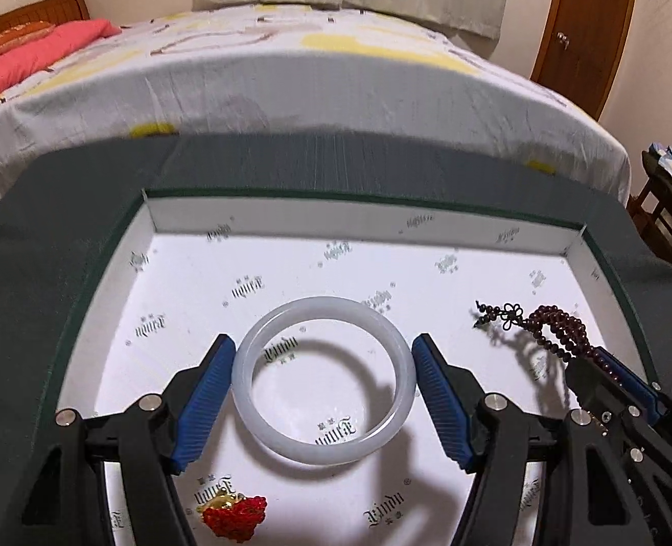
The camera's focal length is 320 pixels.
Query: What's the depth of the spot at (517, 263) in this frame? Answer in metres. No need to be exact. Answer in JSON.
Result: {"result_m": 0.20}
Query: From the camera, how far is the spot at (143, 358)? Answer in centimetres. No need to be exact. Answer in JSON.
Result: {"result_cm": 13}
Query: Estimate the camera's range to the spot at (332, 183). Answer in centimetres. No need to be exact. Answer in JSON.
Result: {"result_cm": 27}
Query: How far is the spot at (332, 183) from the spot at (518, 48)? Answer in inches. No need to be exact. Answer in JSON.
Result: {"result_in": 79}
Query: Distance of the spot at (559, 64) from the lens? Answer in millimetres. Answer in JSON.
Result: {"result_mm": 1326}
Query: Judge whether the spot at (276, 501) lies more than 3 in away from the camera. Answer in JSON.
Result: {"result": true}
